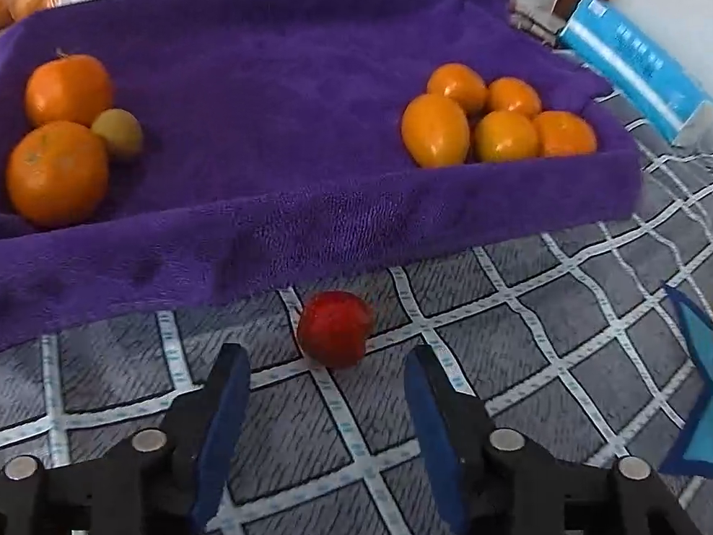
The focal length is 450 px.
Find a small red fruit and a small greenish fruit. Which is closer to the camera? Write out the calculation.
Small red fruit: pixel (334, 336), depth ≈ 12.7 cm
Small greenish fruit: pixel (117, 133), depth ≈ 16.5 cm
Compare the depths: 12.7 < 16.5
Answer: small red fruit
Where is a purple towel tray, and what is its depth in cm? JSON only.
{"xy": [261, 239], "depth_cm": 13.2}
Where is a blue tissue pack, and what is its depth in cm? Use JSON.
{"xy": [633, 66], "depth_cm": 29.9}
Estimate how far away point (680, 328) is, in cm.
16.8
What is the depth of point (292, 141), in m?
0.201
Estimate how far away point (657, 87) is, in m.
0.282
